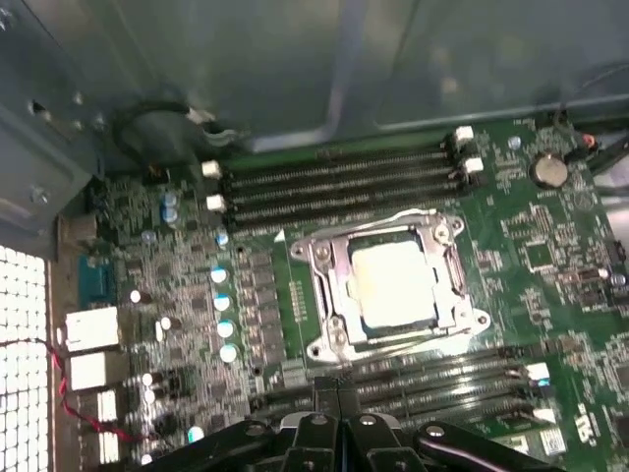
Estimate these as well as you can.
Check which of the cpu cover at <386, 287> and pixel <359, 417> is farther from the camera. The cpu cover at <386, 287>.
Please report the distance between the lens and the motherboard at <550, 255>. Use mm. 228 mm.
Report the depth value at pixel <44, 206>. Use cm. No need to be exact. 16 cm.
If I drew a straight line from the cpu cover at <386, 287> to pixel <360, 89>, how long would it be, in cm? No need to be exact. 10 cm.
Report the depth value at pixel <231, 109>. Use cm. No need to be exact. 19 cm.
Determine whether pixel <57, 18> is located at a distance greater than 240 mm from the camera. Nope.
